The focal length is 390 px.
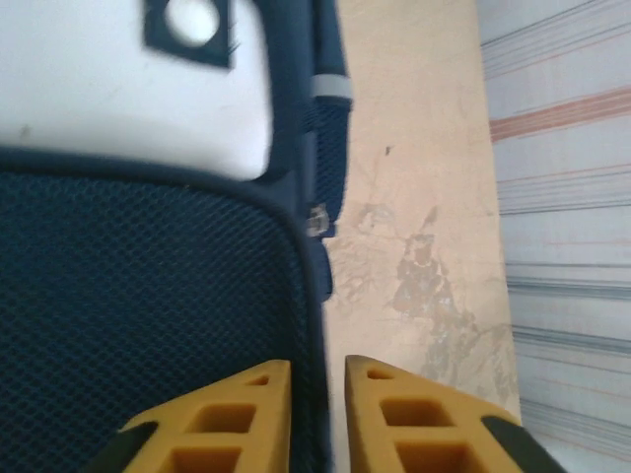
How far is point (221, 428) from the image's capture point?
7.4cm

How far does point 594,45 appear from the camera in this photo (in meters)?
0.444

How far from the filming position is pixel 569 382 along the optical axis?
527 mm

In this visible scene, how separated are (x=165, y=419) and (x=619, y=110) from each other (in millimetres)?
560

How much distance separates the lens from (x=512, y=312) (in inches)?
22.31

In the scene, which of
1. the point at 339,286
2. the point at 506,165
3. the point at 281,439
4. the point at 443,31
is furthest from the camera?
the point at 506,165

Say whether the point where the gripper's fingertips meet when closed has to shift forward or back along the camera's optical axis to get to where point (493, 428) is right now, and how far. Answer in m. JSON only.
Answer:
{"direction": "back", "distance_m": 0.034}

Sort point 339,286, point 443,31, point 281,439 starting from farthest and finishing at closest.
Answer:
point 443,31 > point 339,286 > point 281,439

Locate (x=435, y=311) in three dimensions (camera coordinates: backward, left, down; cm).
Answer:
(-37.6, -12.1, 7.6)

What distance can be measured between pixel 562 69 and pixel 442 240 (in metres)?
0.286

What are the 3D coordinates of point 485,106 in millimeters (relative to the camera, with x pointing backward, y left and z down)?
(-470, -214, -156)

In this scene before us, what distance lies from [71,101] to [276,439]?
93 millimetres

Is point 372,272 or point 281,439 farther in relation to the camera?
point 372,272

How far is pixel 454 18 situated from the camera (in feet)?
1.388

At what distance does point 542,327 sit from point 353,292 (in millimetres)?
392

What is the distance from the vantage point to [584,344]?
1.660ft

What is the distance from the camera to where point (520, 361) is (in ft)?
1.873

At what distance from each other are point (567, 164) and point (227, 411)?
548mm

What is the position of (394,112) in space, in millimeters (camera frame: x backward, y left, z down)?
(-343, -75, -108)

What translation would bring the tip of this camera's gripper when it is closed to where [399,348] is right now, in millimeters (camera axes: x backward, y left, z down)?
(-242, -76, 66)

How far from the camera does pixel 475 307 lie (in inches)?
17.10

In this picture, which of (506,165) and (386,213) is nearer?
(386,213)

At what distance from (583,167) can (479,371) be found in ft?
0.928

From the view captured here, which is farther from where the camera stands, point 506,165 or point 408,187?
point 506,165

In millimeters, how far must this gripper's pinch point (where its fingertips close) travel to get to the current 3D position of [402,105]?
310

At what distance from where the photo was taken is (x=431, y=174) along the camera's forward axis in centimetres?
38.0

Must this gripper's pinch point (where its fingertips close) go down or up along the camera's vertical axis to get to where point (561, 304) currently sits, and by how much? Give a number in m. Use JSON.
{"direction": "down", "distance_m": 0.062}
